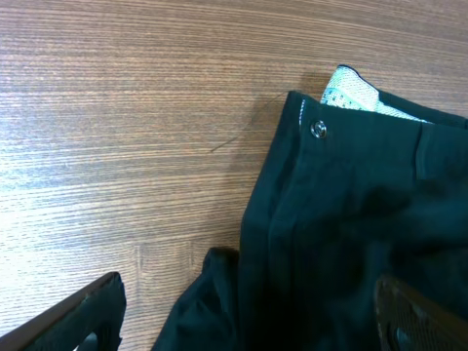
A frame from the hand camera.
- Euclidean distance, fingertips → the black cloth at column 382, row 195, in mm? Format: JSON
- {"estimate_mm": 213}
